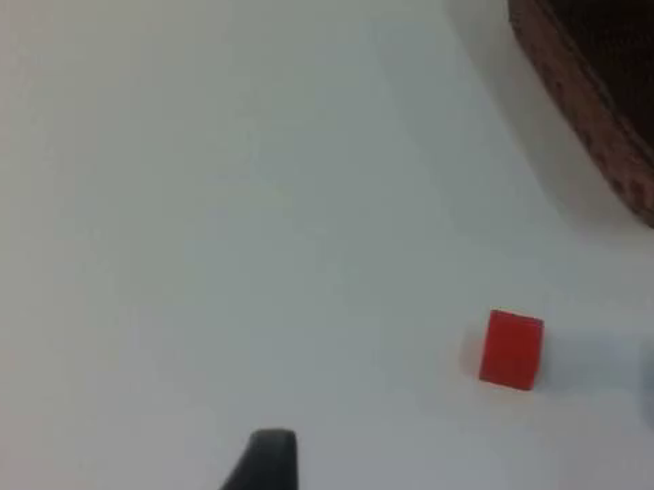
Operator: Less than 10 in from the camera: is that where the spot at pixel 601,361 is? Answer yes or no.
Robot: no
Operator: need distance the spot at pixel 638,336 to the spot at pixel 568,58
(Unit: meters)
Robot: About 0.185 m, straight-line.
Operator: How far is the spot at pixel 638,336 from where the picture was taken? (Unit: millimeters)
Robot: Roughly 483 mm.
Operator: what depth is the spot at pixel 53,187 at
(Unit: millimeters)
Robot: The spot at pixel 53,187 sits about 558 mm away.
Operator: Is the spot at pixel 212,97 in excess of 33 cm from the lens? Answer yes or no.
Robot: yes
